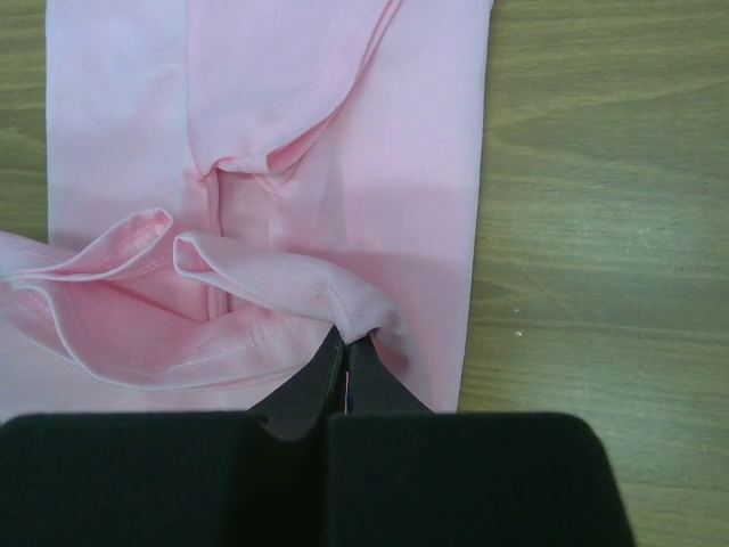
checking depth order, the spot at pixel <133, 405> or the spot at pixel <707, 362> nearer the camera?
The spot at pixel <707, 362>

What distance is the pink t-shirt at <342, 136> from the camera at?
Roughly 0.217 metres

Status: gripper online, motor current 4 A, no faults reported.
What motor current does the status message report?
4 A

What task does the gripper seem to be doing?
Folding or moving a cloth item

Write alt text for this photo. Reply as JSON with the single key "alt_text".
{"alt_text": "A black gripper pinching a piece of pale pink fabric on a wooden surface"}

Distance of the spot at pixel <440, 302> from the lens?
Roughly 0.214 metres

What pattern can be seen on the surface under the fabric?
The surface has a wood-grain pattern of fine streaks running across it.

